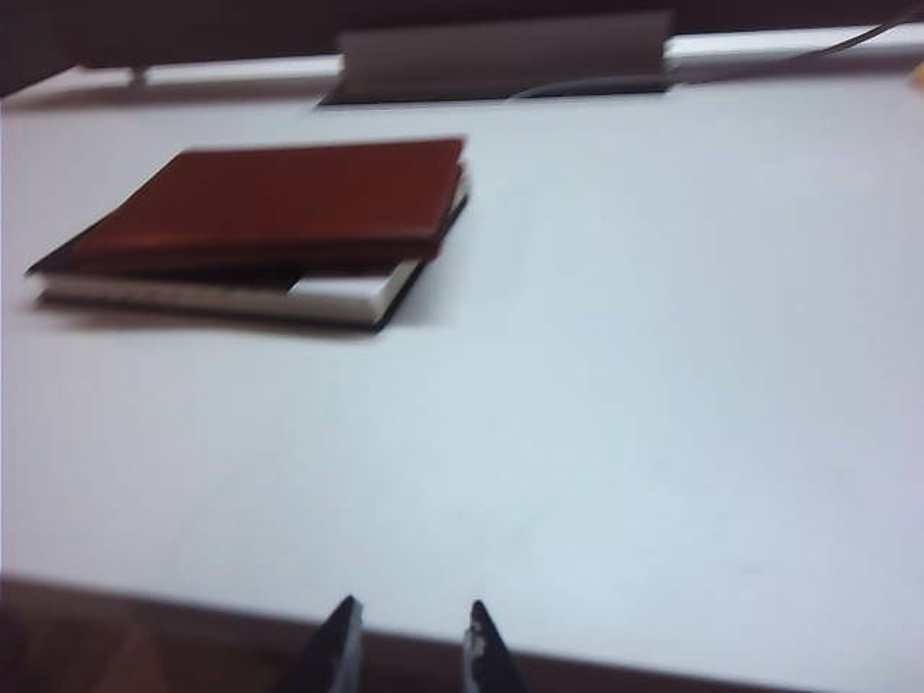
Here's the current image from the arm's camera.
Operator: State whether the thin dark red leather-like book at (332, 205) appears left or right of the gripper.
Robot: Left.
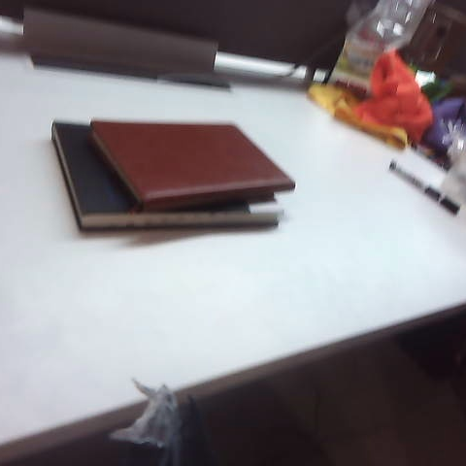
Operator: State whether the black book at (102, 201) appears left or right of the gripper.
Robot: Left.
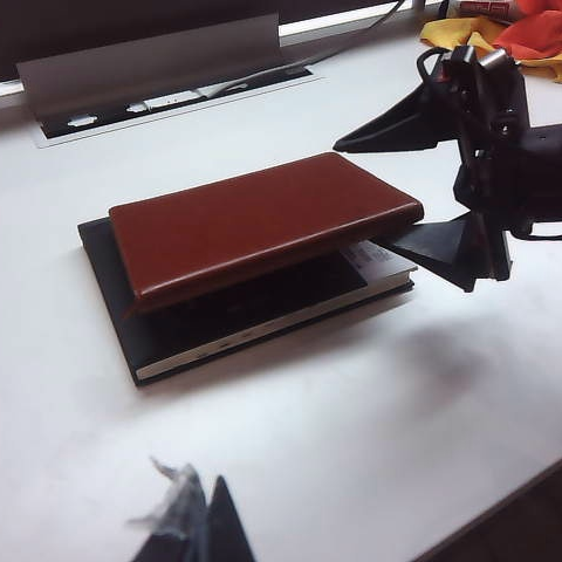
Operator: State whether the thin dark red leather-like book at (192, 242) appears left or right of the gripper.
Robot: Left.
